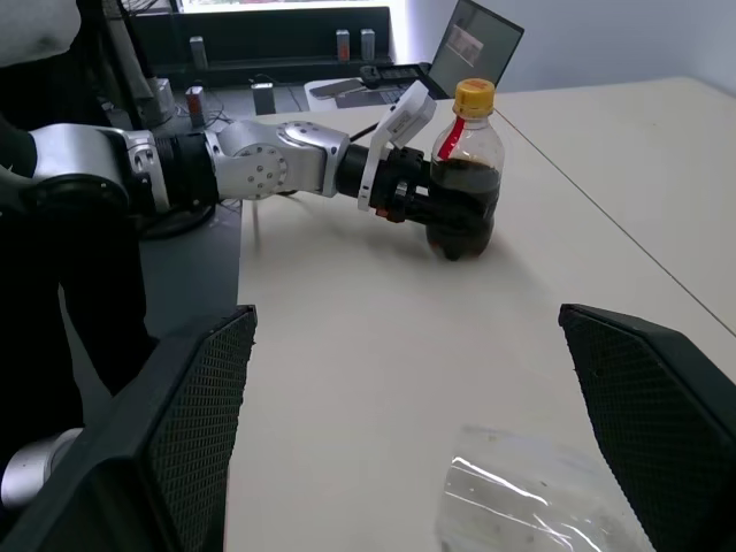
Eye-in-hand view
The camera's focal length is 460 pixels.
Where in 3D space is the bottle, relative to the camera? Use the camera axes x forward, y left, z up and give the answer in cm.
(37.4, -8.7, 10.5)
